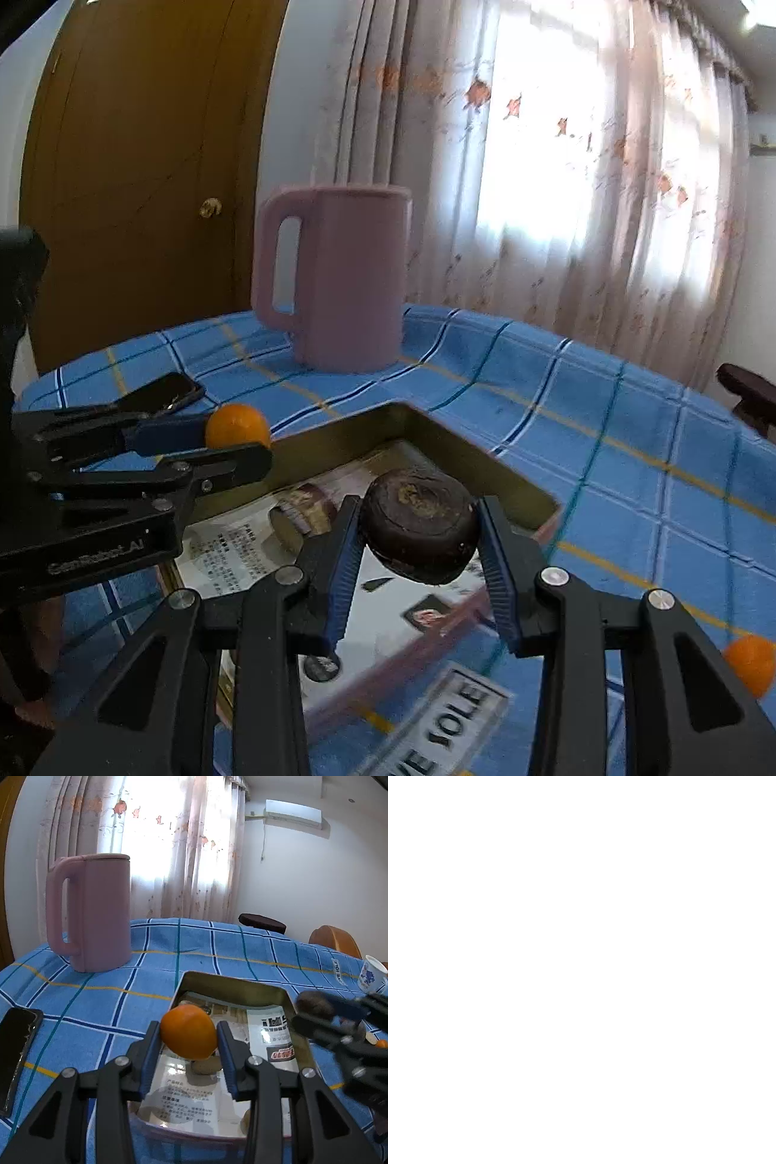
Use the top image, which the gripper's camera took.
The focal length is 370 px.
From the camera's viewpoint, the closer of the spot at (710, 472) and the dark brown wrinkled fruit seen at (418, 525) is the dark brown wrinkled fruit seen at (418, 525).
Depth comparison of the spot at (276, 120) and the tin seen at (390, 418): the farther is the spot at (276, 120).
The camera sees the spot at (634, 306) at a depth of 134.2 centimetres.
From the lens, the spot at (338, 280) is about 38.6 centimetres away.
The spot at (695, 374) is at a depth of 164.2 centimetres.
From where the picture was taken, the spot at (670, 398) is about 30.6 centimetres away.
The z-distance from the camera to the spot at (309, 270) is 39.1 centimetres.
